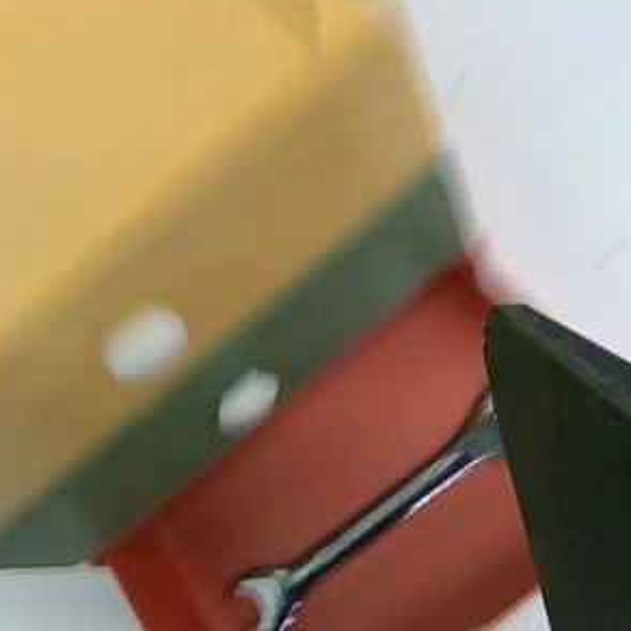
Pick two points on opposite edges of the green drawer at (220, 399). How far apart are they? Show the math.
True span ≈ 18.1 cm
Opposite edges: (20, 568), (454, 205)
Span in the image = √((454 − 20)² + (568 − 205)²) = 566 px
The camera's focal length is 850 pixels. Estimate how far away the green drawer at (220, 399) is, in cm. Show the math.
Distance from the camera = focal length × true span ÷ span in the image = 850 × 18.1 ÷ 566 = 27.2 cm
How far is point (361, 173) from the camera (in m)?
0.215
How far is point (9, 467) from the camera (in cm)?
21.5
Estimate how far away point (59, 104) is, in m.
0.204
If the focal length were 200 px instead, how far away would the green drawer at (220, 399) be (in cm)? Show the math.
Distance from the camera = focal length × true span ÷ span in the image = 200 × 18.1 ÷ 566 = 6.4 cm
